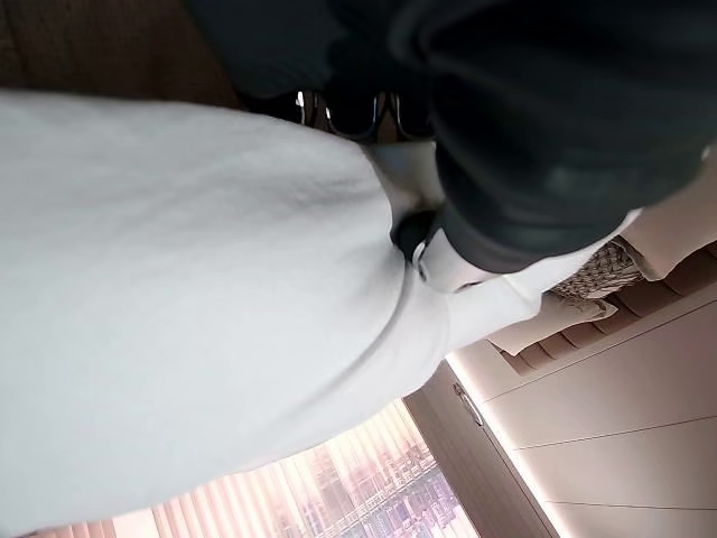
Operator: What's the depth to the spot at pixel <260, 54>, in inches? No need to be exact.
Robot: 7 inches
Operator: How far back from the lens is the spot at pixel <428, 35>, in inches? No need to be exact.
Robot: 5 inches
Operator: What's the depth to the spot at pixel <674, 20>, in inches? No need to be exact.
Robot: 3 inches
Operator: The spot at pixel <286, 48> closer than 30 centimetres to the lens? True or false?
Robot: true
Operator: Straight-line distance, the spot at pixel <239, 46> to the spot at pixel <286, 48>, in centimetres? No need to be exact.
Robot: 2 centimetres
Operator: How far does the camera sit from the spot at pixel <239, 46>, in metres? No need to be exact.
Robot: 0.17 metres
